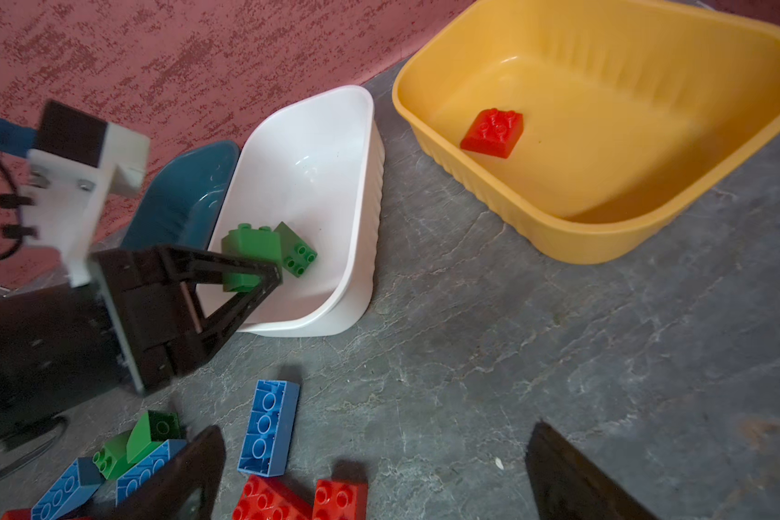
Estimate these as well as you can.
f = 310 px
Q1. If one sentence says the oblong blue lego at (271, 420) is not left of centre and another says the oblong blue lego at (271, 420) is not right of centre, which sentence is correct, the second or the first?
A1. the second

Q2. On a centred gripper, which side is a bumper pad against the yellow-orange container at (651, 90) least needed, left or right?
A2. left

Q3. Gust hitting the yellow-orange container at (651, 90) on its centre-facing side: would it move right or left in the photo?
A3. right

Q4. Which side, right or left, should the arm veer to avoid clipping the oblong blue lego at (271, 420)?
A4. right

